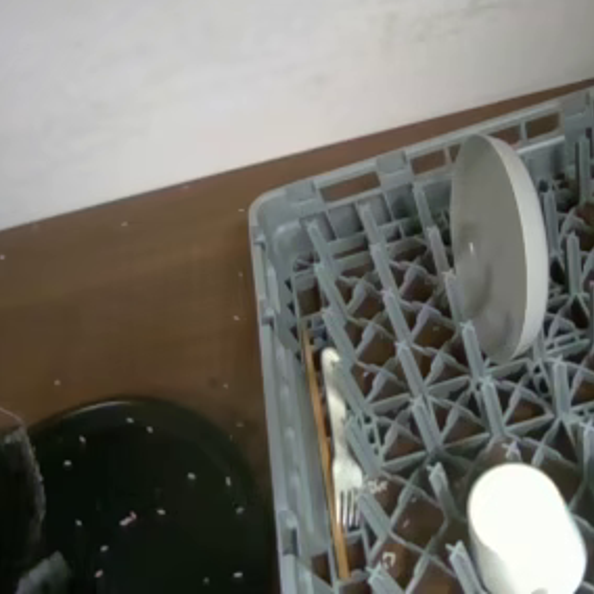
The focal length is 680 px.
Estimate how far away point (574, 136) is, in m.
0.688
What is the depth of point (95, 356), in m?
0.741
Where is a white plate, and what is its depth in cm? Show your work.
Location: (500, 249)
Edge pixels: (487, 137), (512, 357)
Size in the image = sqrt((512 - 487)^2 + (357 - 137)^2) = 221 px
True size: about 17.0 cm
Distance = focal length * true size / size in the image = 680 * 17.0 / 221 = 52.3 cm
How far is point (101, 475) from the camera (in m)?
0.625
